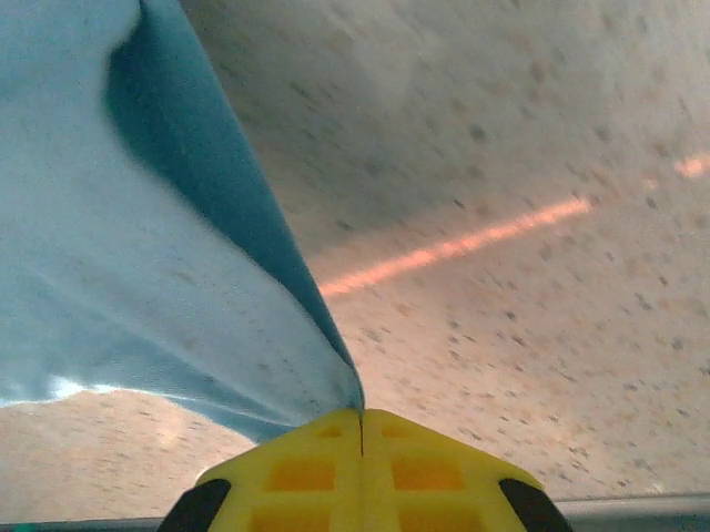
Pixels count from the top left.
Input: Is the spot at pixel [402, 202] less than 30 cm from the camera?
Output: Yes.
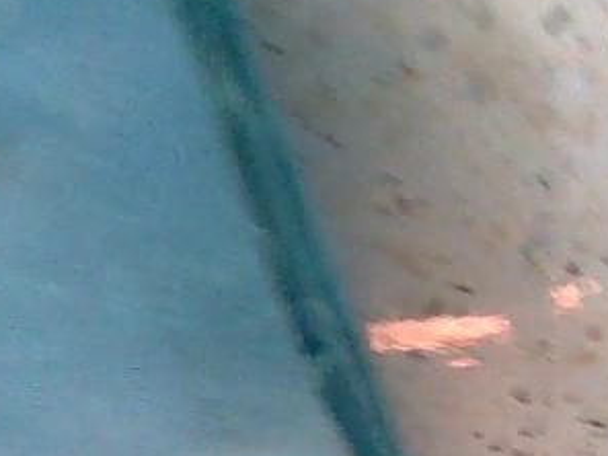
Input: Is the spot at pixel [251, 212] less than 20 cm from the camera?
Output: Yes.
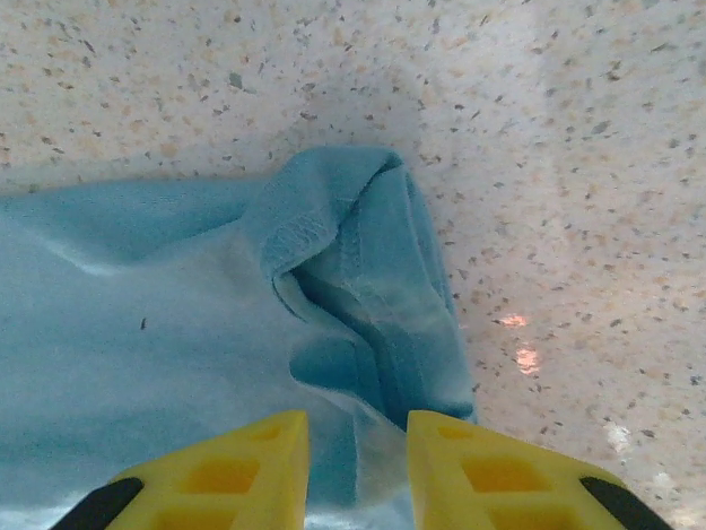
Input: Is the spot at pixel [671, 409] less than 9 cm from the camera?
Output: No.
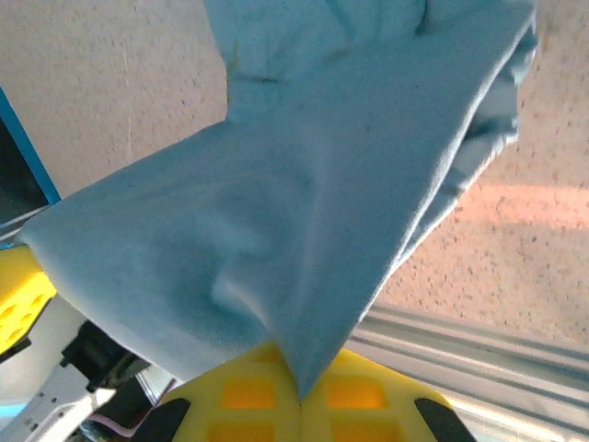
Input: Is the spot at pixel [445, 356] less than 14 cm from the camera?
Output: No.
